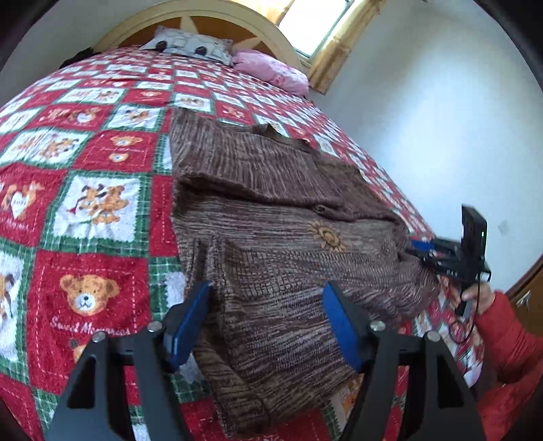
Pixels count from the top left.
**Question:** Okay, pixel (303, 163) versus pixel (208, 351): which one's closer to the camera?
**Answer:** Looks like pixel (208, 351).

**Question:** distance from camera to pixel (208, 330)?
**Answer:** About 10.6 centimetres.

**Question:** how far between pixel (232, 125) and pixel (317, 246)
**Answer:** Best guess: 24.0 centimetres.

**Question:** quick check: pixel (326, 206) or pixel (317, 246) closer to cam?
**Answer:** Pixel (317, 246).

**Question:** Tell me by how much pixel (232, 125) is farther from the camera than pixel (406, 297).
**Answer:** Pixel (232, 125) is farther by 11.9 centimetres.

